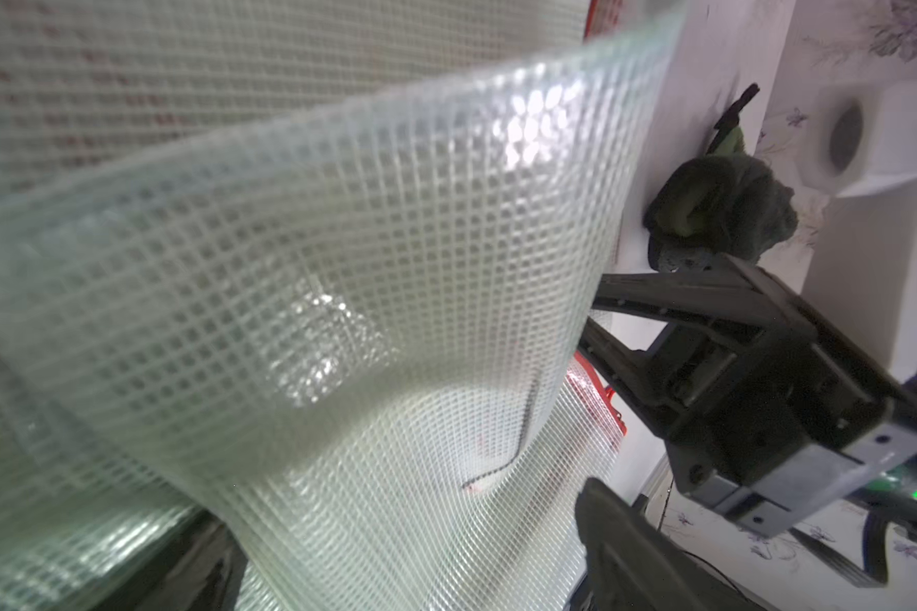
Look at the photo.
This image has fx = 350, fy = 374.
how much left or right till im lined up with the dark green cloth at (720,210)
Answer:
About 19.9 cm right.
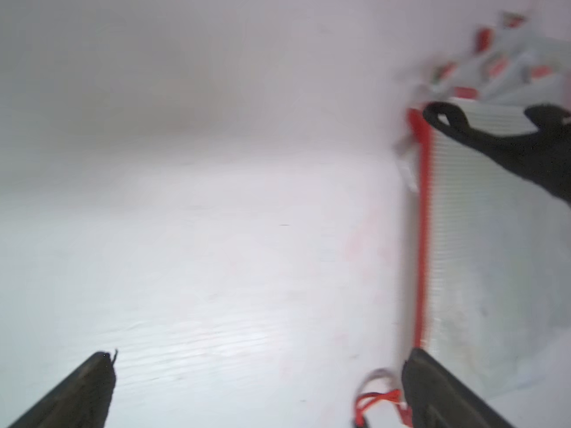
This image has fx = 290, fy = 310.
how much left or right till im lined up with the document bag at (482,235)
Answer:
About 19.8 cm right.
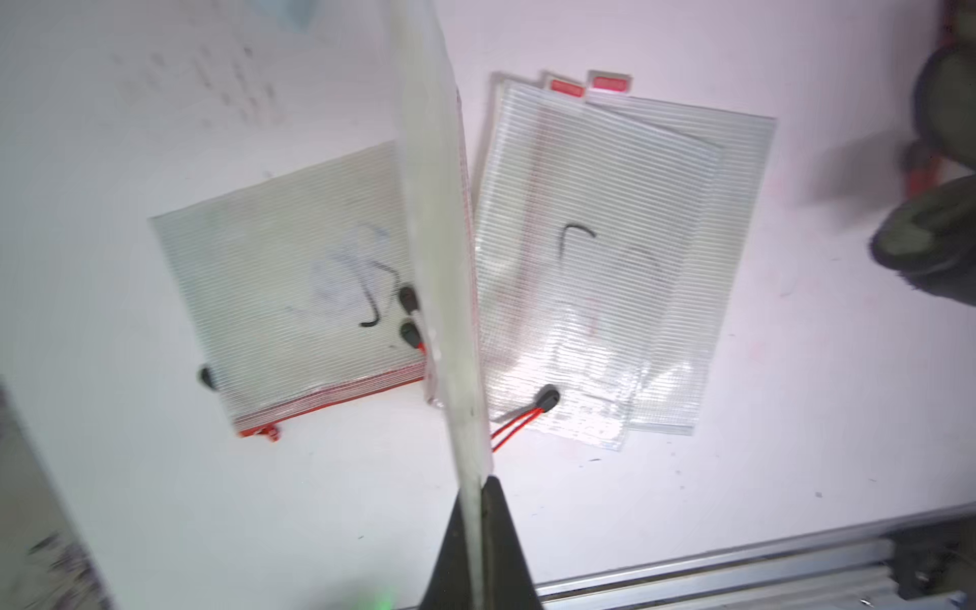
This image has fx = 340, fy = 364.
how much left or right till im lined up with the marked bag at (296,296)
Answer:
About 15.4 cm left.
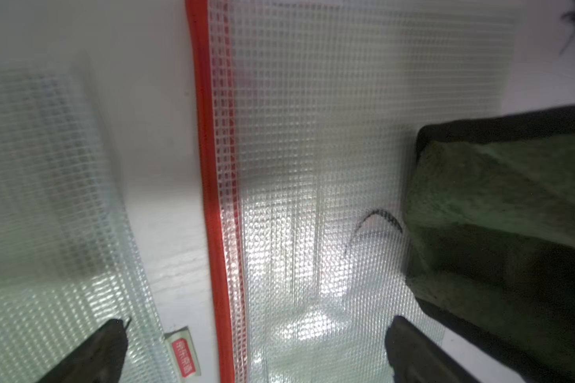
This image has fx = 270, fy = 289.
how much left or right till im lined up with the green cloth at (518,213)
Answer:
About 9.2 cm right.
